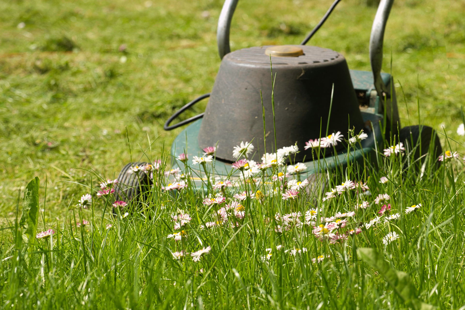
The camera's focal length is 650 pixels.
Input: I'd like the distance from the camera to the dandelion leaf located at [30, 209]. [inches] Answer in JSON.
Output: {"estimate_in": 34.5}
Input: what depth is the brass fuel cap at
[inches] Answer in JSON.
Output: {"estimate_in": 44.6}
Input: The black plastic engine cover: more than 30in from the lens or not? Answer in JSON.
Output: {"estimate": true}
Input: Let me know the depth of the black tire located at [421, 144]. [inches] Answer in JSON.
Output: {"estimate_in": 47.6}
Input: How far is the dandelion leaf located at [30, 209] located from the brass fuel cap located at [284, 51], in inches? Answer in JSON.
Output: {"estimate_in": 20.2}
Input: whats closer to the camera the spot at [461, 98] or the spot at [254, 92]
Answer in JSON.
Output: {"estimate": "spot at [254, 92]"}
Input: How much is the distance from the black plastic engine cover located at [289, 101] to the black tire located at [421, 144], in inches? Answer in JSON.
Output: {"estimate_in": 11.9}
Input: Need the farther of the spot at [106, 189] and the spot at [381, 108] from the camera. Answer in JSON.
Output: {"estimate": "spot at [381, 108]"}
